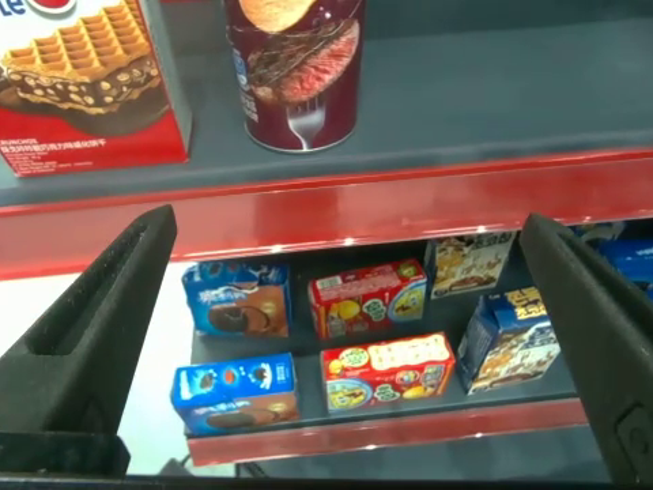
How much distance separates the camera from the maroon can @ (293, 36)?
0.192 meters
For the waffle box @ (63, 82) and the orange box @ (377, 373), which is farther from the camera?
The orange box
